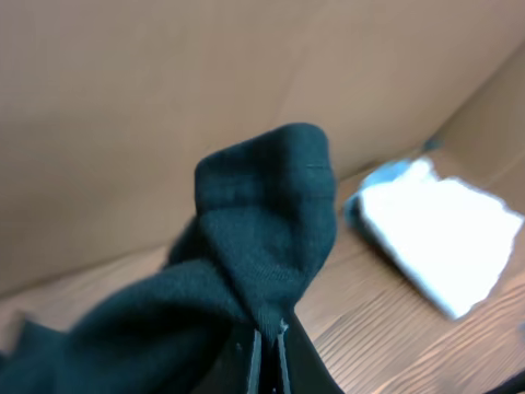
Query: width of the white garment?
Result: 10.5 inches
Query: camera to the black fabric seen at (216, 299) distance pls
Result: 3.8 inches
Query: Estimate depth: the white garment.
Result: 27.5 inches
